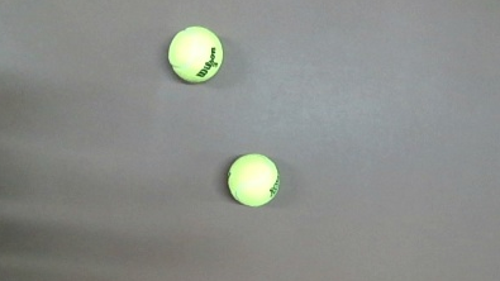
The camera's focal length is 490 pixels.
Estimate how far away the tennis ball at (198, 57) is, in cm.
58.6
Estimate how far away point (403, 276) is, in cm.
71.3
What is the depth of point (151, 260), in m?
0.67
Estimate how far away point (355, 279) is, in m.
0.70
